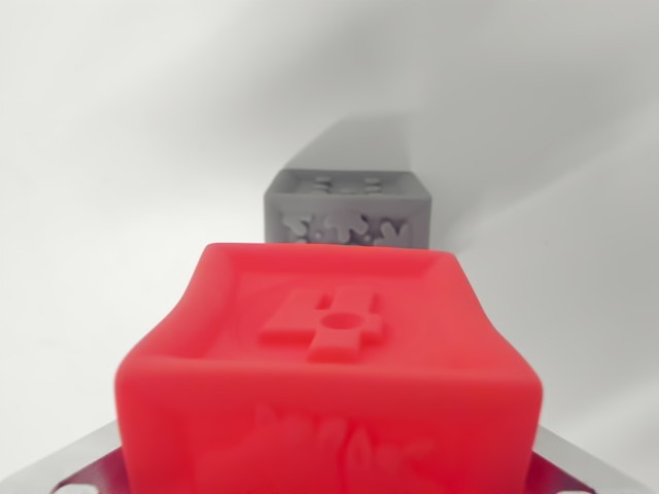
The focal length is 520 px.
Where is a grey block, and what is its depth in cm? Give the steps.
Location: (314, 206)
Endpoints: (264, 204), (430, 210)
Apparent size = sqrt((430 - 264)^2 + (210 - 204)^2) = 166 px
True size ≈ 5.4 cm
Depth = focal length * true size / apparent size = 520 * 5.4 / 166 = 16.9 cm
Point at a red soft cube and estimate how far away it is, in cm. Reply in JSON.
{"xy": [216, 395], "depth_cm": 7.0}
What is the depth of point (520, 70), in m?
0.20
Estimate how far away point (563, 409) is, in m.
0.25
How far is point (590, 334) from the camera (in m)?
0.24
